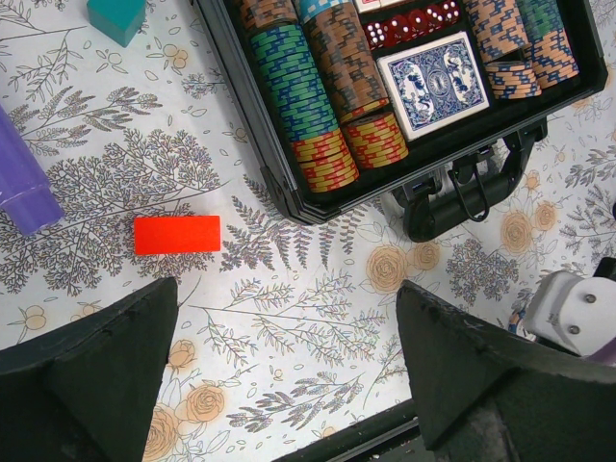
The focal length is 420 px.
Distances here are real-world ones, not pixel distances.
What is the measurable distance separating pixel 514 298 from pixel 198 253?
29.8cm

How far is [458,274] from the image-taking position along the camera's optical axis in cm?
37.3

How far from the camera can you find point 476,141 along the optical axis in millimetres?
314

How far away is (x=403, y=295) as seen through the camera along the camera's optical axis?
14.0cm

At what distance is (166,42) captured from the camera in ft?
0.911

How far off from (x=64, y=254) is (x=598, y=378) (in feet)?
0.896

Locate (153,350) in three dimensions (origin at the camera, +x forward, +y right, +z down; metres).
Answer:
(0.122, -0.047, 0.036)

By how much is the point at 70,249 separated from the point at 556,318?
295mm

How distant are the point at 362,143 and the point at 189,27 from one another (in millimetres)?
145

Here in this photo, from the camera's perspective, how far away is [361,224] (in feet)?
1.098

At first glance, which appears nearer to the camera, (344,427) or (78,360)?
(78,360)

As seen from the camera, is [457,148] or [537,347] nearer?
[537,347]

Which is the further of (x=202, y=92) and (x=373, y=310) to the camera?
(x=373, y=310)

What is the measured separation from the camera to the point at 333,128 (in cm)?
27.5

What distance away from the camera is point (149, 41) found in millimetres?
273

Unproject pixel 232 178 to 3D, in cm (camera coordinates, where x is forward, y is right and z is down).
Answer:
(29.4, -5.4, -3.7)

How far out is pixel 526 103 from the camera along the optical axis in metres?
0.348

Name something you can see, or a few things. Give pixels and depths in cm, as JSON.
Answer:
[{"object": "red block", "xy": [178, 234], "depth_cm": 26.3}]
